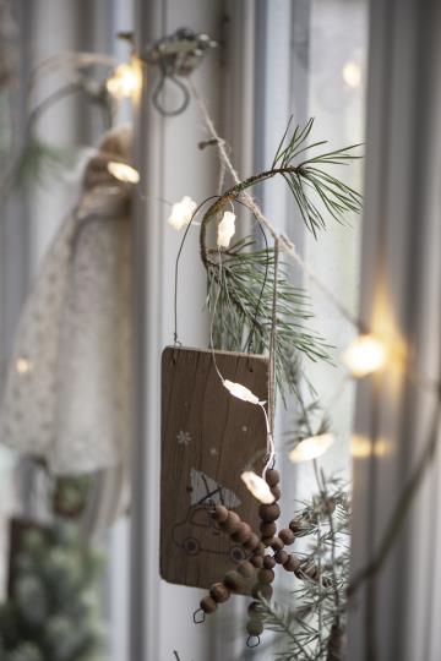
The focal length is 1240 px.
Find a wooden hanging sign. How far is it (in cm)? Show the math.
Pixel: (207, 459)
Opposite edges: (195, 586), (217, 351)
Size in the image = √((217 − 195)² + (586 − 351)²) = 236 px
Real size ≈ 14.8 cm
Depth = focal length × real size ÷ size in the image = 1240 × 14.8 ÷ 236 = 77.8 cm
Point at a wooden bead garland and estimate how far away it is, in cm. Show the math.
Pixel: (256, 558)
Opposite edges: (246, 643), (278, 473)
Size in the image = √((278 − 246)² + (643 − 473)²) = 173 px
Real size ≈ 10.3 cm
Depth = focal length × real size ÷ size in the image = 1240 × 10.3 ÷ 173 = 73.8 cm
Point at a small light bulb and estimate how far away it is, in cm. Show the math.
Pixel: (311, 447)
Opposite edges: (289, 458), (333, 436)
Size in the image = √((333 − 289)² + (458 − 436)²) = 49 px
Real size ≈ 2.9 cm
Depth = focal length × real size ÷ size in the image = 1240 × 2.9 ÷ 49 = 73.4 cm
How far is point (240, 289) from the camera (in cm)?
78.1
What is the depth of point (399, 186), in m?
0.68
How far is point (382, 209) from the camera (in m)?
0.69
